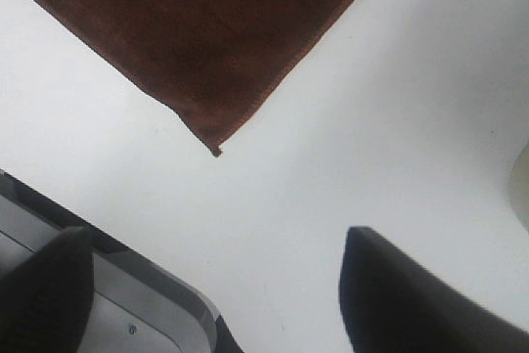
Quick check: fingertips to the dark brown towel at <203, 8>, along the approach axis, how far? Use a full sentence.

For the fingertips to be even with the dark brown towel at <203, 8>, the arm must advance 8 in.

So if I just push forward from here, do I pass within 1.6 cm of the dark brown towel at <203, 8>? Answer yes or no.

No.

